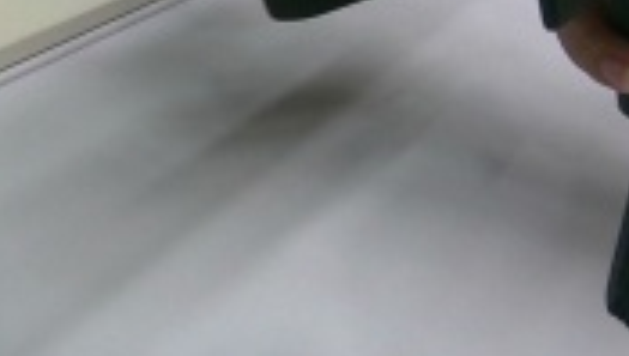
Q: From the camera, how far is the surface at (x=389, y=178)?
A: about 270 mm
Q: How far does the surface at (x=440, y=264) lie from the point of view of this shot?
A: about 247 mm
Q: Quick one: how much further out is the surface at (x=469, y=26) than the surface at (x=152, y=246)?
A: about 155 mm
Q: Which is closer: the surface at (x=16, y=275), the surface at (x=253, y=120)?
A: the surface at (x=16, y=275)
